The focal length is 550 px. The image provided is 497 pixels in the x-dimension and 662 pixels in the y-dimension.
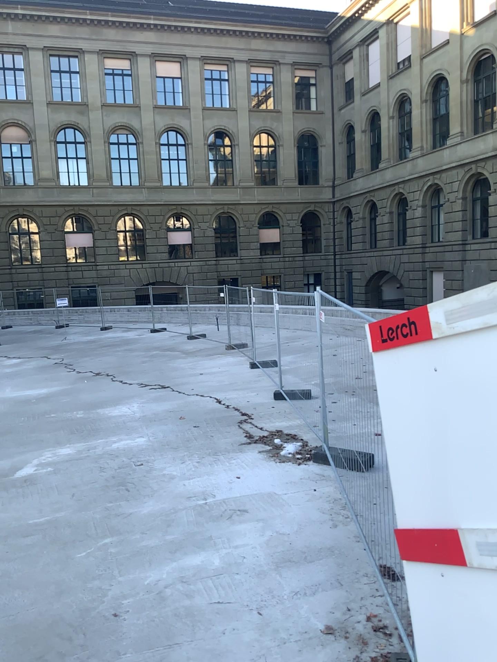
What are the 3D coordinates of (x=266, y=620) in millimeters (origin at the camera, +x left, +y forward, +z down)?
(-127, 3621, 1965)

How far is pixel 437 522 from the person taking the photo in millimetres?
2365

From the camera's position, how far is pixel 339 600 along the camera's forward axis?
12.5 ft

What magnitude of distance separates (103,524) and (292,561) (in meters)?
1.75

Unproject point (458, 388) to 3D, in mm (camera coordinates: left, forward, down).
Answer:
(-851, 2211, 259)

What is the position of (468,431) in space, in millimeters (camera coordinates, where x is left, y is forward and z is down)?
(-876, 2170, 429)

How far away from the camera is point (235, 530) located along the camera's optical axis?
15.6 ft

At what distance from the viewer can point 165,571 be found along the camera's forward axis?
4.18m

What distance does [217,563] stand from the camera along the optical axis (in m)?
4.26

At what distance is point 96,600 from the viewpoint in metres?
3.88

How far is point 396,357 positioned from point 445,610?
3.65ft

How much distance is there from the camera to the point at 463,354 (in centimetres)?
218

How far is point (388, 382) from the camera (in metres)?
2.68

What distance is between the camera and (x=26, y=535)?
473 centimetres
